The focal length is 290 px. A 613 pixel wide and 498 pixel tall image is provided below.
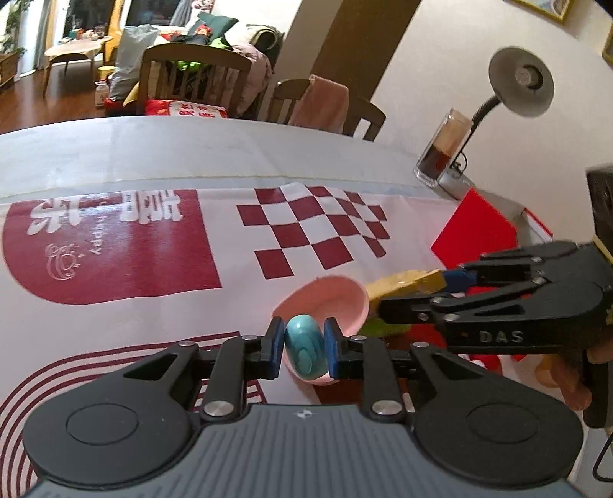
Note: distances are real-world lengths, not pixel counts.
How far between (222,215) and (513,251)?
263 millimetres

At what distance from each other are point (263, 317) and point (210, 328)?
42 millimetres

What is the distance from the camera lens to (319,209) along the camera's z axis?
31.6 cm

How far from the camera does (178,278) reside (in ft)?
0.679

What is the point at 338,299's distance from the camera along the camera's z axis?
0.618ft

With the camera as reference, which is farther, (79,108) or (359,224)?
(79,108)

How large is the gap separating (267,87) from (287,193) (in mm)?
1838

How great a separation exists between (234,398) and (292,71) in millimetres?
2161

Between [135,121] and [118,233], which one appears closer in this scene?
[118,233]

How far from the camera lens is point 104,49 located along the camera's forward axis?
2.228 metres

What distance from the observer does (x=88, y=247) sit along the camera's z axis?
0.619 feet

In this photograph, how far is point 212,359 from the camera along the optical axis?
0.290ft

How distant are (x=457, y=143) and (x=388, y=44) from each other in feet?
6.646

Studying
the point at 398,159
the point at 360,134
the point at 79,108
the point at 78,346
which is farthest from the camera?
the point at 79,108

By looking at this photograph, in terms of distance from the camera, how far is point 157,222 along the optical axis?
9.27 inches

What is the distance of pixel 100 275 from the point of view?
0.179m

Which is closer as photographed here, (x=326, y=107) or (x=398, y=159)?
(x=398, y=159)

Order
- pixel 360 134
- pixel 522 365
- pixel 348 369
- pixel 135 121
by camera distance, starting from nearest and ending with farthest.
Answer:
pixel 348 369 < pixel 522 365 < pixel 135 121 < pixel 360 134

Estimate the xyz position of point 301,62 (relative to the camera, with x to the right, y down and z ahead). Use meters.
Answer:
(-0.014, -1.379, 1.718)

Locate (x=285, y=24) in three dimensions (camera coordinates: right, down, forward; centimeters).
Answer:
(-12.6, -158.0, 149.7)

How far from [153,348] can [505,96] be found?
2.143ft

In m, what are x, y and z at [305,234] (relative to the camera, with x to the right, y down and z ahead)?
(0.001, -0.022, 0.295)

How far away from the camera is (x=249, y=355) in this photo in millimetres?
98
